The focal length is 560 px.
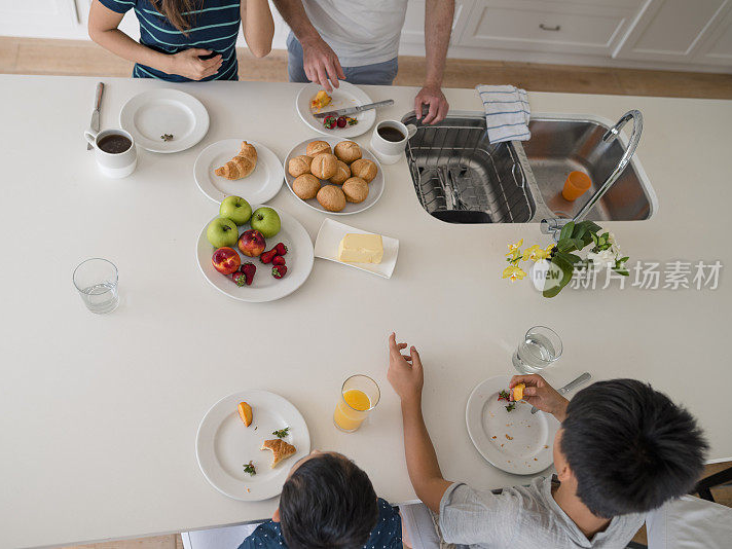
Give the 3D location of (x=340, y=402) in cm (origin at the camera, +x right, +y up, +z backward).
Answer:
(-6, -28, -125)

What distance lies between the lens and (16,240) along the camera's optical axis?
1350 millimetres

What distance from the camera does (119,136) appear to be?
1483mm

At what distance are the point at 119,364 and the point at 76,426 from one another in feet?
0.50

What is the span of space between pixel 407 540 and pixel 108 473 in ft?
2.50

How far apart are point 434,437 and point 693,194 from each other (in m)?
1.25

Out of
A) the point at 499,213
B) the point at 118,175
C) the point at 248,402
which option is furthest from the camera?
the point at 499,213

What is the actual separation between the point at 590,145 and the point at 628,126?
14cm

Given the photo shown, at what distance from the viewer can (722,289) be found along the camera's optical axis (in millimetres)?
1712

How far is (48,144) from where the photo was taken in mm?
1501

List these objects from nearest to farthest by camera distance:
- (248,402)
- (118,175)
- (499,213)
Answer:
(248,402) → (118,175) → (499,213)

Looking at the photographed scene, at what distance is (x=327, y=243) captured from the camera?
1.51 m

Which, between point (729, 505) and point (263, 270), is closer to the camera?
point (263, 270)

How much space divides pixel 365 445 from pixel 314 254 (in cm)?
51

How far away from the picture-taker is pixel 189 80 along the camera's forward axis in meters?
1.70

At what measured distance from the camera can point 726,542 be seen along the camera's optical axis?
1343mm

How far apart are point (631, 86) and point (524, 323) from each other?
9.01ft

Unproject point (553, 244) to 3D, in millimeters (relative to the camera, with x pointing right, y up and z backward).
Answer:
(537, 87, -1633)

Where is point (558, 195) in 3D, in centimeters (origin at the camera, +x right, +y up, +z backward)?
(68, 28, -202)

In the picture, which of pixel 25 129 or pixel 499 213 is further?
pixel 499 213

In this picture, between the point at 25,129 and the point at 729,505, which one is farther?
the point at 729,505

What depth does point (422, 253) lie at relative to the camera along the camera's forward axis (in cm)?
157

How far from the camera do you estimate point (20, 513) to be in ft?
3.51
